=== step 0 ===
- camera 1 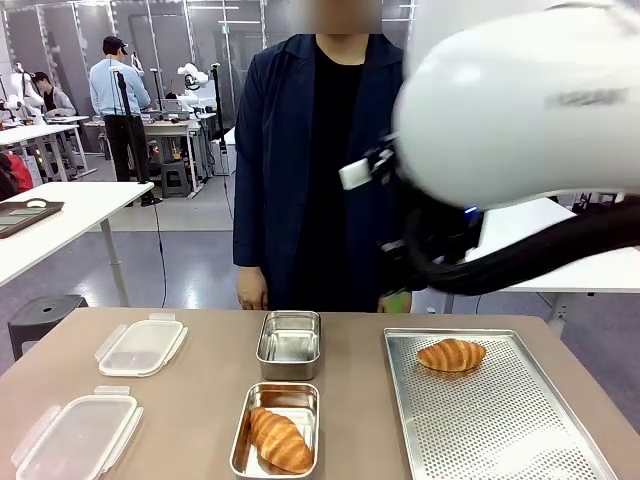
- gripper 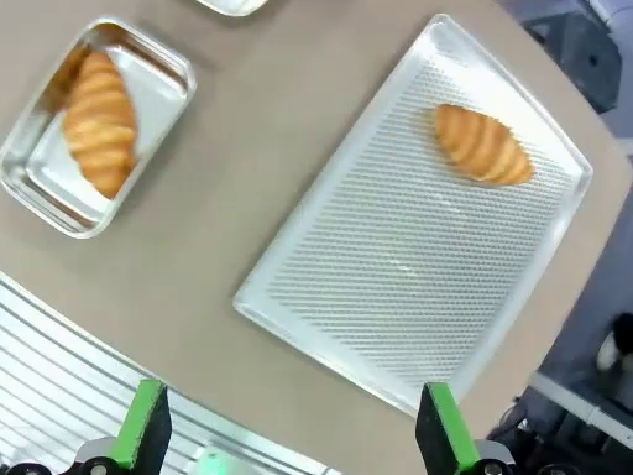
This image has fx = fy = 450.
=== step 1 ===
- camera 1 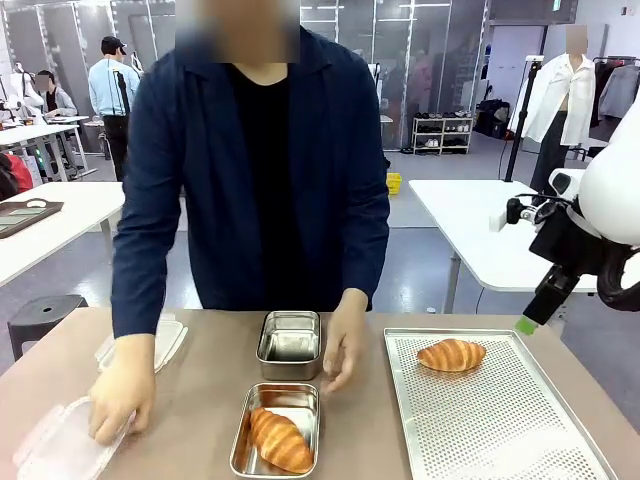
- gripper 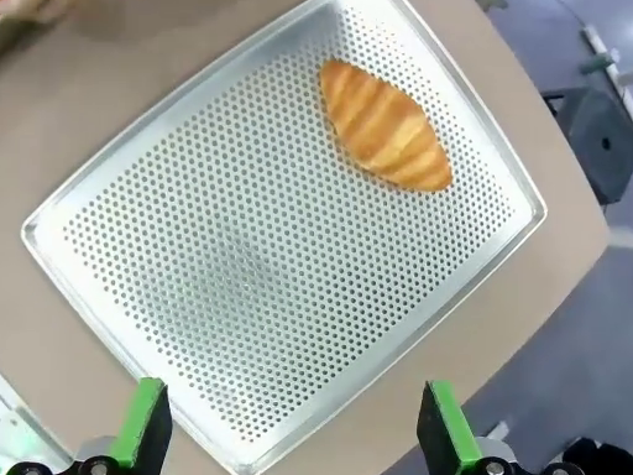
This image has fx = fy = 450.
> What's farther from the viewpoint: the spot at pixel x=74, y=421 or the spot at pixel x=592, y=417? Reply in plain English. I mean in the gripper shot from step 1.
The spot at pixel x=592, y=417, by depth.
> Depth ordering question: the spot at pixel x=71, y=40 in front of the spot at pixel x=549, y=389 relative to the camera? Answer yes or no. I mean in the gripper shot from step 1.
Yes
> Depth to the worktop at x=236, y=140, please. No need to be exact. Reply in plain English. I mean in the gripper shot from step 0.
Maybe 440 millimetres.
